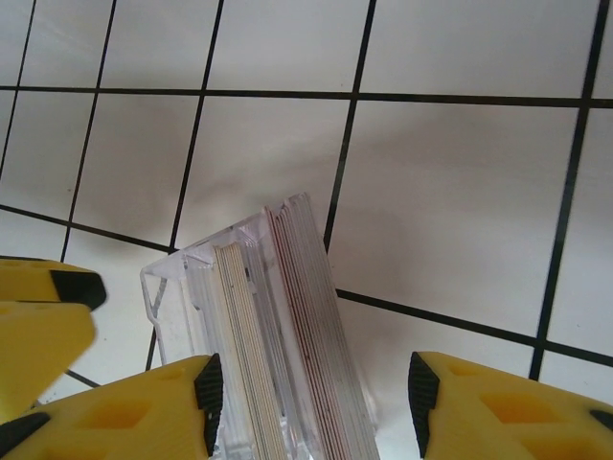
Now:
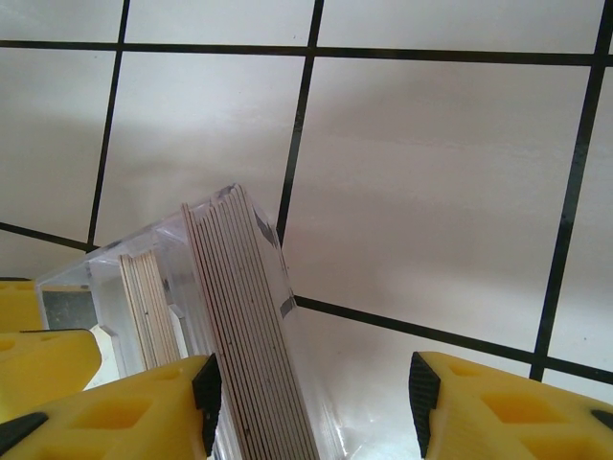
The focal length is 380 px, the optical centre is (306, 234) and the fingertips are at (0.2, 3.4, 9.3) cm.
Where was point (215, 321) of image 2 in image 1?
[289, 297]
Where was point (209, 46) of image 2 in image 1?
[273, 92]
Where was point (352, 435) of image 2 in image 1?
[382, 406]
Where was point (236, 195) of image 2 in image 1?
[303, 200]
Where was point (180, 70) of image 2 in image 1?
[249, 110]
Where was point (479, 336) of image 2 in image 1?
[489, 323]
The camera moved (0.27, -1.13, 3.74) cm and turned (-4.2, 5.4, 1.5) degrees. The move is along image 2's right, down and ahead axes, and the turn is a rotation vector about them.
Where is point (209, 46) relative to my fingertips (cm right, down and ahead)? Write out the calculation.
Match in image 1: (273, 92)
Lens distortion: small
With the camera's turn undone = (273, 92) rotated by (4.2, -5.4, -1.5) degrees = (231, 59)
Disparity in x = 231 − 209 = 22 px
Pixels from centre = 231 − 306 = -75 px
Depth = (focal length × move right − pixels from centre × move ahead) / disparity = (380 × 0.27 − (-75) × 3.74) / 22 = (102.6 − (-280.5)) / 22 = 383.1 / 22 = 17.4 cm
Right of the camera = (x − centre x) × depth / focal length = (209 − 306) × 17.4 / 380 = -4.4 cm
Down from the camera = (y − centre y) × depth / focal length = (46 − 234) × 17.4 / 380 = -8.6 cm
From the fingertips = (right, down, depth) − fingertips = (-4.4, -8.6, 17.4) − (0.2, 3.4, 9.3) = (-4.6, -12.0, 8.1) cm
Between the fingers? no
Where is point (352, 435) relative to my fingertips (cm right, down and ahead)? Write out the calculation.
Match in image 1: (382, 406)
Lens distortion: small
With the camera's turn undone = (382, 406) rotated by (4.2, -5.4, -1.5) degrees = (348, 370)
Disparity in y = 370 − 435 = -65 px
Pixels from centre = 370 − 234 = 136 px
Depth = (focal length × move down − pixels from centre × move ahead) / disparity = (380 × (-1.13) − 136 × 3.74) / (-65) = (-429.4 − 508.64) / (-65) = -938.04 / (-65) = 14.4 cm
Right of the camera = (x − centre x) × depth / focal length = (352 − 306) × 14.4 / 380 = 1.7 cm
Down from the camera = (y − centre y) × depth / focal length = (435 − 234) × 14.4 / 380 = 7.6 cm
From the fingertips = (right, down, depth) − fingertips = (1.7, 7.6, 14.4) − (0.2, 3.4, 9.3) = (1.5, 4.2, 5.1) cm
Between the fingers? no
